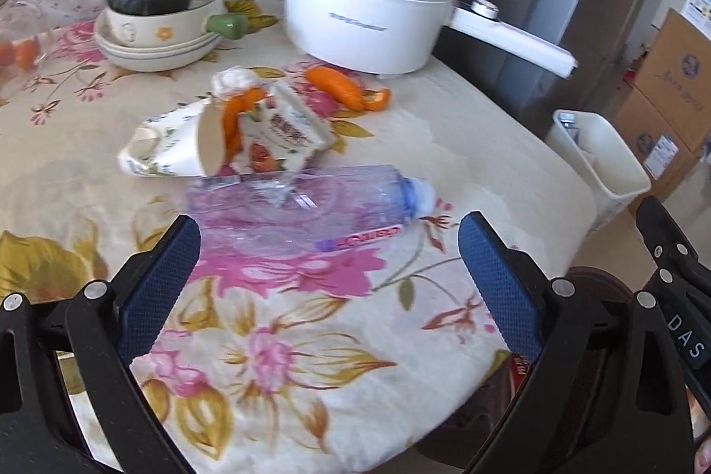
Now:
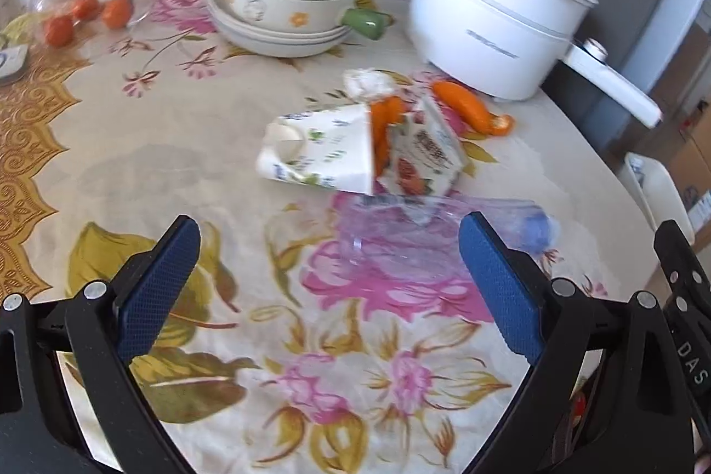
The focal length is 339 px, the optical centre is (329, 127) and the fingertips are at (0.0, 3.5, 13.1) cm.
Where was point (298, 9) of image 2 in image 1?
[162, 24]
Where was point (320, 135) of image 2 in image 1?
[172, 132]
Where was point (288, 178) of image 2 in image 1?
[140, 171]
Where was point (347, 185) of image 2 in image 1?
[183, 170]
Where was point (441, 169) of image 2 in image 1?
[297, 148]
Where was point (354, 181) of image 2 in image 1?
[188, 164]
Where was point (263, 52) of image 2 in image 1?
[142, 69]
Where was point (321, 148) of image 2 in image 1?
[168, 141]
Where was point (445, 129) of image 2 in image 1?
[301, 110]
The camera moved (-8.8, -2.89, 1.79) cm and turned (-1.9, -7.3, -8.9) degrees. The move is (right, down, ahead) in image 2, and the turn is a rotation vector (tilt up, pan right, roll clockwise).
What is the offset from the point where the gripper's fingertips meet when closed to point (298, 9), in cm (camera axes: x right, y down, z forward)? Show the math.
Same point in image 1: (162, 24)
Lens distortion: too large to triangulate
Estimated depth: about 31.7 cm
Right of the camera: about -3.0 cm
Down from the camera: about -11.6 cm
From the fingertips = (right, down, depth) - fingertips = (-3.0, -11.6, 31.7) - (0.0, 3.5, 13.1) = (-3.0, -15.1, 18.6) cm
Between the fingers? no
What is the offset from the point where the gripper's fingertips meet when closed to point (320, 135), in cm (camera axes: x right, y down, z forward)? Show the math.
Same point in image 1: (172, 132)
Lens distortion: too large to triangulate
Estimated depth: about 25.4 cm
Right of the camera = (x - centre x) * depth / focal length = (320 - 329) * 25.4 / 339 = -0.7 cm
Down from the camera = (y - centre y) * depth / focal length = (135 - 127) * 25.4 / 339 = 0.6 cm
From the fingertips = (right, down, depth) - fingertips = (-0.7, 0.6, 25.4) - (0.0, 3.5, 13.1) = (-0.7, -2.9, 12.3) cm
Between the fingers? no
